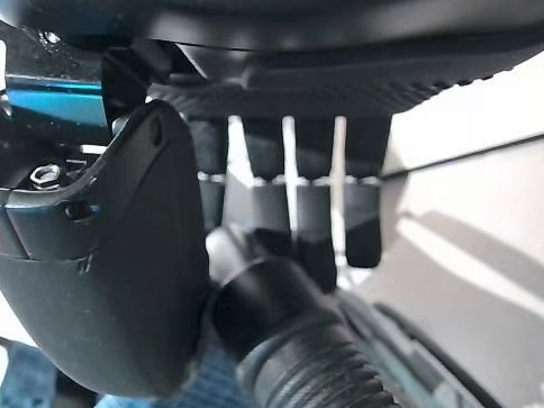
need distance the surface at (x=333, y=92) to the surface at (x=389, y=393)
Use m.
approximately 0.07m
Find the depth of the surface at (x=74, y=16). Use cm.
approximately 5cm
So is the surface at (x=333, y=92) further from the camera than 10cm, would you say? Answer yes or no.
no
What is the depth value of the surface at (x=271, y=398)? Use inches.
approximately 3in
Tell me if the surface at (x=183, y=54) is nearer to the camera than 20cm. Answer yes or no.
yes
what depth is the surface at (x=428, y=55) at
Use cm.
approximately 6cm
